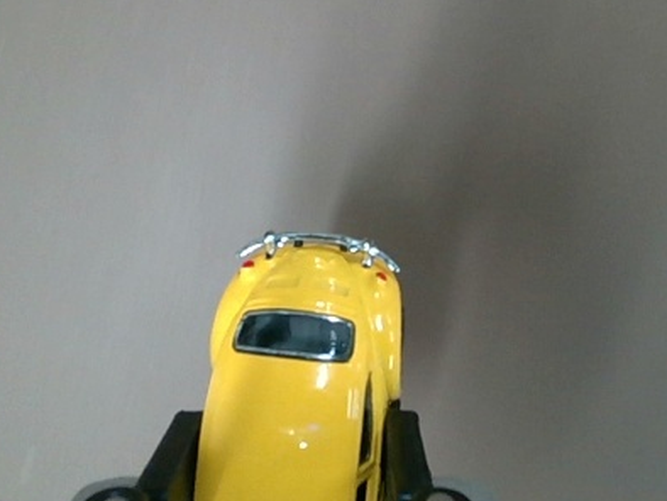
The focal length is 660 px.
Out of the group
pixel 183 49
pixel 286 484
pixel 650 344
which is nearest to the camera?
pixel 286 484

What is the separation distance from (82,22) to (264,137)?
0.097 meters

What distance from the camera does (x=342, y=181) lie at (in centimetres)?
29.9

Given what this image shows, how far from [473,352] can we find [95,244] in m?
0.181

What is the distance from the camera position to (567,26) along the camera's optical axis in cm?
29.4

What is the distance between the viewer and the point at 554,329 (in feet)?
1.020

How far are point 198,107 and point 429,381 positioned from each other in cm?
16.5

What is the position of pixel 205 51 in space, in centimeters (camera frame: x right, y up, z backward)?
(-5.8, 9.0, -28.9)

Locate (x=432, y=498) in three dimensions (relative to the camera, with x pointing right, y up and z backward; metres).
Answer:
(0.018, -0.044, -0.120)

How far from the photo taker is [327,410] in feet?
0.466

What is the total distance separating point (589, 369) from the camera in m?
0.314

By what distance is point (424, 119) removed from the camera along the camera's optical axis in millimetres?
296

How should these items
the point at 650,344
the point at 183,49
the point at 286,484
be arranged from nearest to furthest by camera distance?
the point at 286,484 < the point at 183,49 < the point at 650,344

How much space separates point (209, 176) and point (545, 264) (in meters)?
0.161

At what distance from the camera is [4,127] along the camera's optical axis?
0.955 feet

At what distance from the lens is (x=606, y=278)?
0.309m

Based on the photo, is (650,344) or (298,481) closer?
(298,481)

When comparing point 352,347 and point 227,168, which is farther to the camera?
point 227,168

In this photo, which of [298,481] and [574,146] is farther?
[574,146]

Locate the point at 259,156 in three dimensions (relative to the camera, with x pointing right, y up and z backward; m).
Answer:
(-0.033, 0.043, -0.296)

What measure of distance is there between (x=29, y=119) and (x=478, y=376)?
237 millimetres

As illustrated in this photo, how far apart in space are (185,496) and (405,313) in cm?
17.9

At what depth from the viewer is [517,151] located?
300 millimetres
